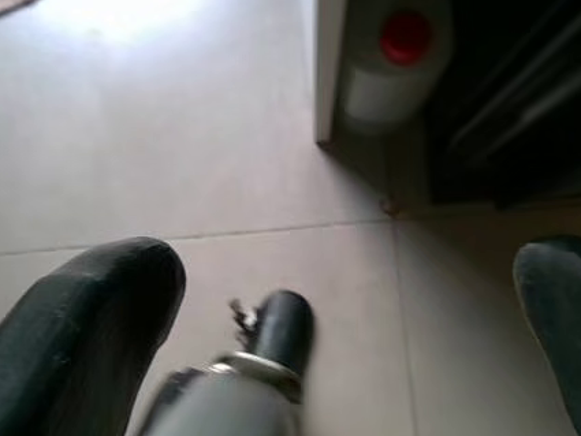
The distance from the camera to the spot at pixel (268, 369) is 27 centimeters.
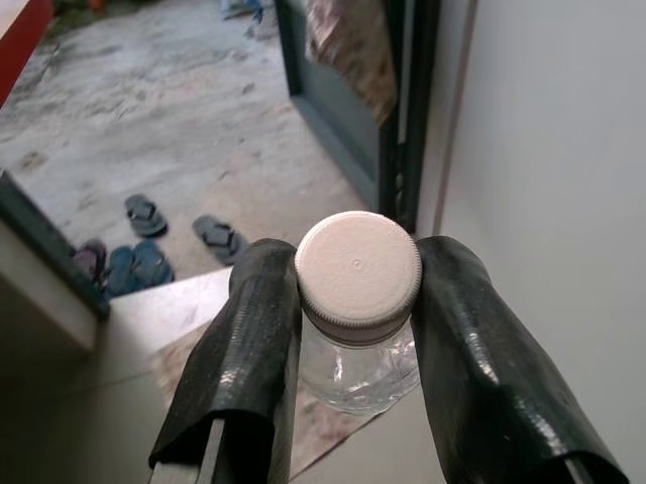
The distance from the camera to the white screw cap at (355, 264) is 9 centimeters.
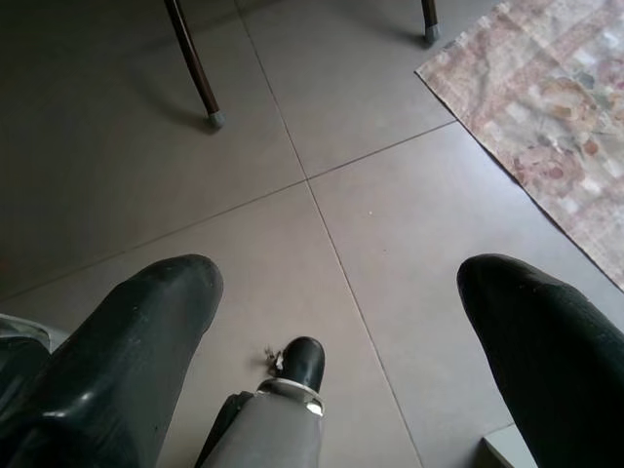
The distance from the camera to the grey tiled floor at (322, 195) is 71 centimeters.
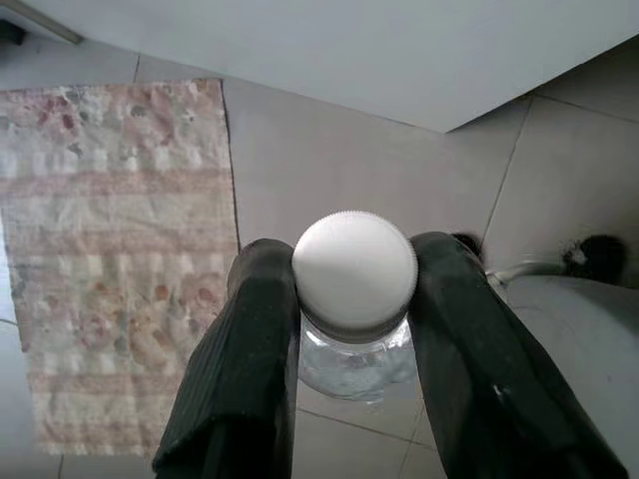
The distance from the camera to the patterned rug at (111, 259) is 69 centimeters.
